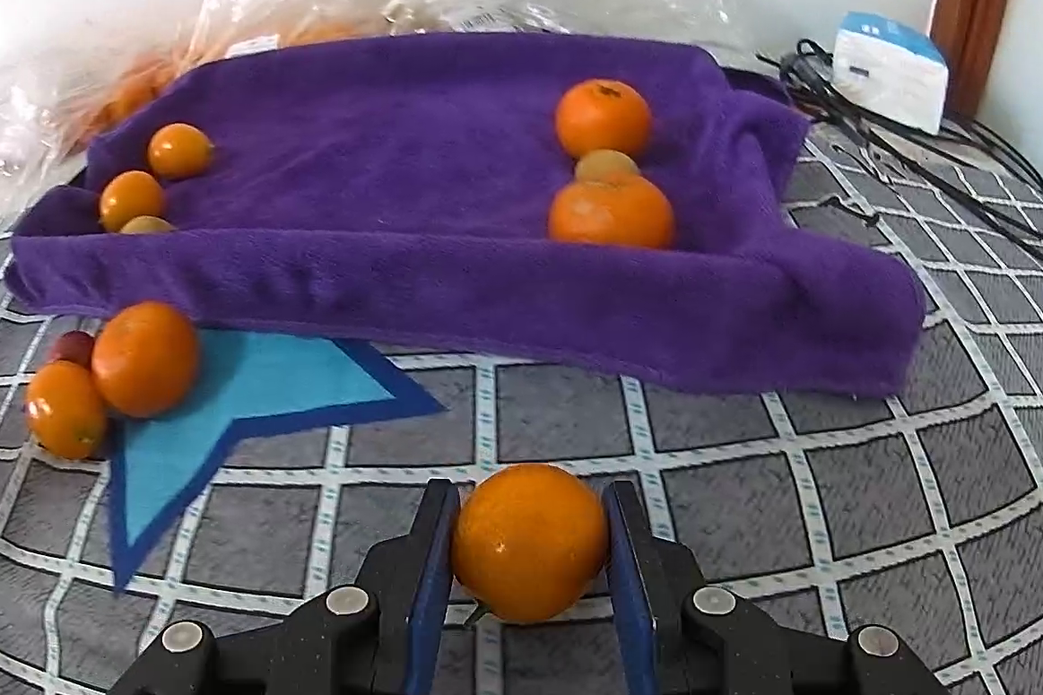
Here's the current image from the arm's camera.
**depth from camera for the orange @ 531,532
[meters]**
0.096

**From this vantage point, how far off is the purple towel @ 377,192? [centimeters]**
22.2

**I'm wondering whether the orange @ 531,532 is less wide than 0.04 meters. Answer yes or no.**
yes

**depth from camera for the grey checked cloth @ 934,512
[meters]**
0.123

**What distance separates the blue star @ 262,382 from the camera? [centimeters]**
16.3

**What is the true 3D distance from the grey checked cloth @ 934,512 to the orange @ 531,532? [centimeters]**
11.9

